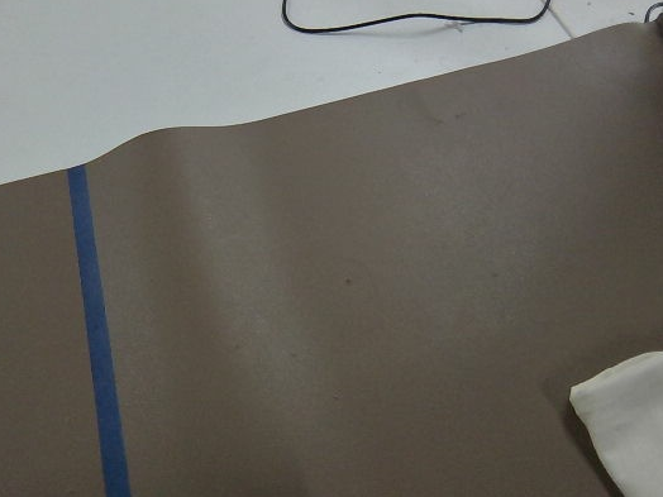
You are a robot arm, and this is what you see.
How far away from the viewer does the point at 415,65 sit (inches)? Approximately 20 in
Distance of the point at 626,84 from the lens (inches)? Approximately 14 in
Give me the depth of the point at 483,479. I need it in inches. Approximately 9 in
how far is the point at 205,29 from the point at 270,455 in real life
I need it in inches. Approximately 17 in
